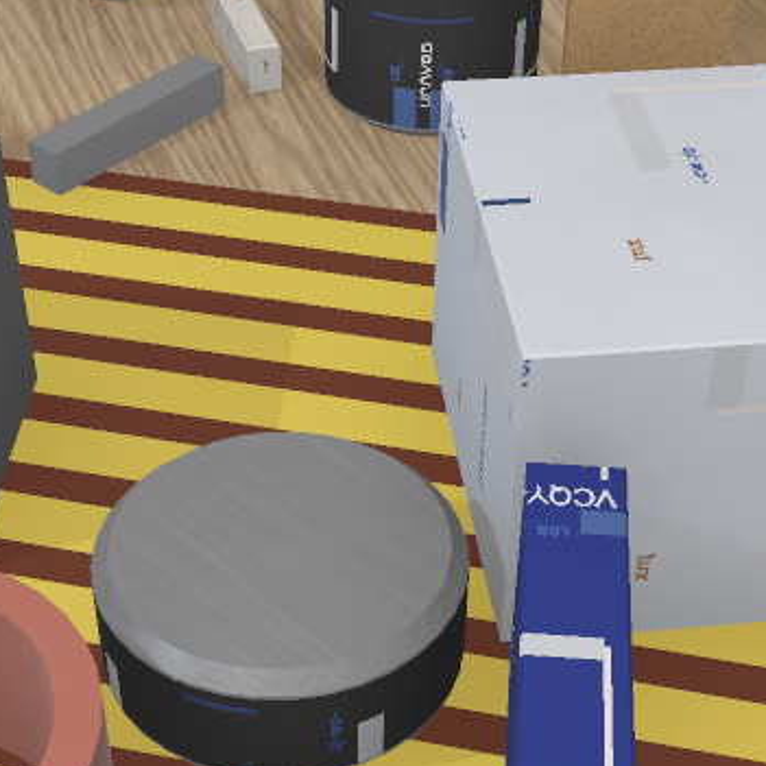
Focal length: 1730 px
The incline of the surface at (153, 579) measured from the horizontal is 0 degrees.
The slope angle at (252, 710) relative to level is 90 degrees.
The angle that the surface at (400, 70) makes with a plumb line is 0 degrees.
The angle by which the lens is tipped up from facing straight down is 52 degrees.
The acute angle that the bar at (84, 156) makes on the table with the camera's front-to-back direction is 39 degrees.
